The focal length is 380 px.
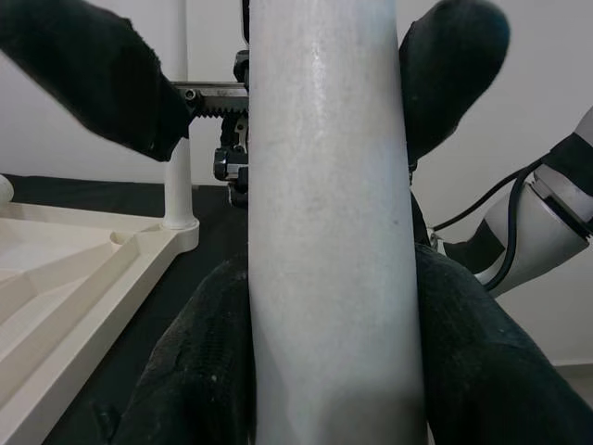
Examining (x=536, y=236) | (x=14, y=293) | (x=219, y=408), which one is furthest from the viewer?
(x=14, y=293)

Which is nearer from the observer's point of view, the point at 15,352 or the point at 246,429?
the point at 246,429

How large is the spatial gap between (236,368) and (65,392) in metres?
0.278

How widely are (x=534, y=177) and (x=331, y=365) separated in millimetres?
274

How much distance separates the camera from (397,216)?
74 millimetres

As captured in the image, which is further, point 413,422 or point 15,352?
point 15,352

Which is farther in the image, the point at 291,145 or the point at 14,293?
the point at 14,293

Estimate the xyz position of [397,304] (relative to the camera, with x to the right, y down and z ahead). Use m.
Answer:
(0.018, 0.015, 0.070)

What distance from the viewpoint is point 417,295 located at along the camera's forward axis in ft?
0.246

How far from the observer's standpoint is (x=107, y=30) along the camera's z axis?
0.078 m

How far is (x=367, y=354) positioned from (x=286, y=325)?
1.5 cm

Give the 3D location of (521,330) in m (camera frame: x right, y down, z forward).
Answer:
(0.036, 0.018, 0.063)

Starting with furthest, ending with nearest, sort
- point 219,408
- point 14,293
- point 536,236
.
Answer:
1. point 14,293
2. point 536,236
3. point 219,408

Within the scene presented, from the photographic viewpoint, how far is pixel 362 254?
70 millimetres

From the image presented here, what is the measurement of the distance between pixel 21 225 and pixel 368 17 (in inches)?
22.27

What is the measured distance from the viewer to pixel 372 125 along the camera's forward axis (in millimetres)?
75

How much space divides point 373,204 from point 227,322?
3.5 centimetres

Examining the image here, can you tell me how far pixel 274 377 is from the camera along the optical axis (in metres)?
0.071

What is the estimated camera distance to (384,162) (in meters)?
0.074

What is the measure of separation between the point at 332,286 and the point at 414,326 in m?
0.018

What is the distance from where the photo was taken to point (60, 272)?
395 millimetres

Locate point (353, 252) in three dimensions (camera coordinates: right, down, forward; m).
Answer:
(0.009, 0.005, 0.070)

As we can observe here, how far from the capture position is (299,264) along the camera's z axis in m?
0.071
